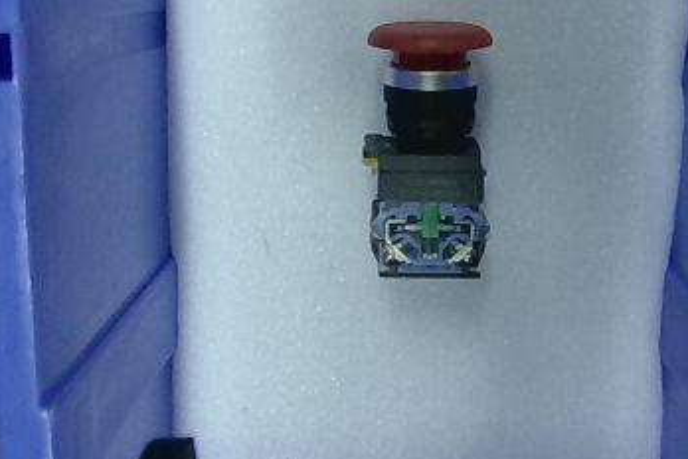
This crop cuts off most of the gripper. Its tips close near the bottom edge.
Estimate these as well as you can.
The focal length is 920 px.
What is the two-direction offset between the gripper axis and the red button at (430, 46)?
left 0.9 centimetres, up 6.9 centimetres
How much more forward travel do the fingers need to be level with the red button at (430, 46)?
11.4 centimetres
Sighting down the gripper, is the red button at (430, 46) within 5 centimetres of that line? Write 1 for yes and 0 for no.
0
